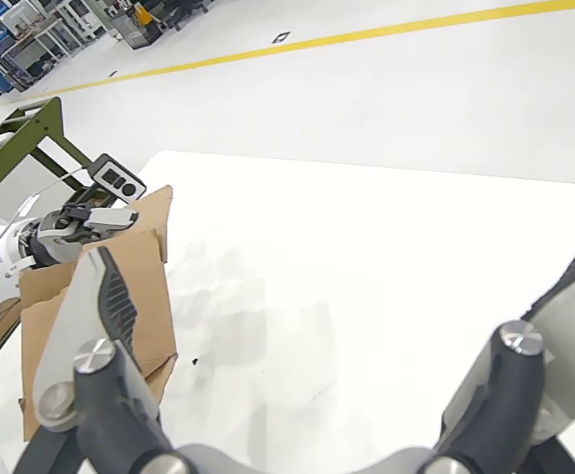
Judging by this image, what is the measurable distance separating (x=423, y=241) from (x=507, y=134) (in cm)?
103.1

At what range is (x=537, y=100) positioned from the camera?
3.942 feet

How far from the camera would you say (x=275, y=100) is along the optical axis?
6.914 feet

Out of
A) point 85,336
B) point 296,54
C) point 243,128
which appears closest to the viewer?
point 85,336

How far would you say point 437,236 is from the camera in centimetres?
40.7

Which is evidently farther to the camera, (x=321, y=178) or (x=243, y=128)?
(x=243, y=128)

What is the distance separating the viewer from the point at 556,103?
45.26 inches

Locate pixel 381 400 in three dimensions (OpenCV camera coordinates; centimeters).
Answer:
(8.5, 14.8, 34.5)

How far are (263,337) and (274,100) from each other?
1.88 metres

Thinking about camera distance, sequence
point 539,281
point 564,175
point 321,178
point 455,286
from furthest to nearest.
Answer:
point 564,175
point 321,178
point 455,286
point 539,281

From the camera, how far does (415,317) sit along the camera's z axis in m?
0.37

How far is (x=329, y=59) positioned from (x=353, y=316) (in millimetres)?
2028

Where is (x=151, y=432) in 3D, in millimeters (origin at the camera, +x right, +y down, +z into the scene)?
(-25, 36, 73)

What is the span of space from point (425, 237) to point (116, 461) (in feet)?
1.29

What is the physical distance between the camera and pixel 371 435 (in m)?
0.33

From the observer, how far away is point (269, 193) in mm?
607

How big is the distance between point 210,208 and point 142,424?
2.004ft

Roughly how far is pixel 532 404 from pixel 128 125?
3.26 m

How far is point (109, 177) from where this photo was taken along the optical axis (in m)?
0.50

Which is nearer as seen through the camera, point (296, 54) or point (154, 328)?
point (154, 328)

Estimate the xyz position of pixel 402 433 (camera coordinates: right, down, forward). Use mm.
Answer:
(97, 167, 319)

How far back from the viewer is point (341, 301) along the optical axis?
16.83 inches

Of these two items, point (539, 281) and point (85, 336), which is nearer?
point (85, 336)
